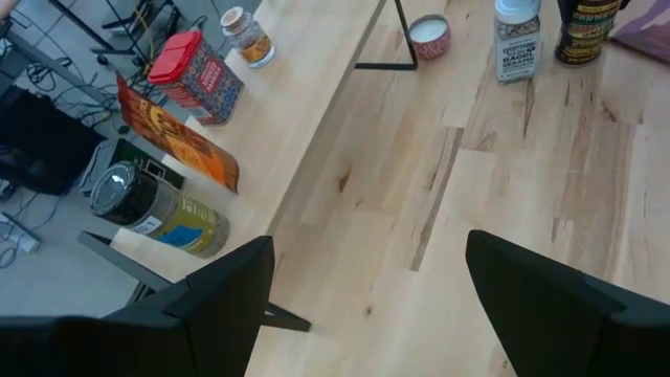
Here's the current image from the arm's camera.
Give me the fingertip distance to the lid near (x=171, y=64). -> The gap is 324 millimeters.
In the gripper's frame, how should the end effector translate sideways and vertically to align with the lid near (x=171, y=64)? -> Go 178 millimeters to the left and 60 millimeters up.
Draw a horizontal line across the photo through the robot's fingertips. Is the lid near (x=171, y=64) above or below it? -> The lid near (x=171, y=64) appears above the robot's fingertips in the photo.
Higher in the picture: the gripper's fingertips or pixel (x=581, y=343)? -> The gripper's fingertips are higher in the picture.
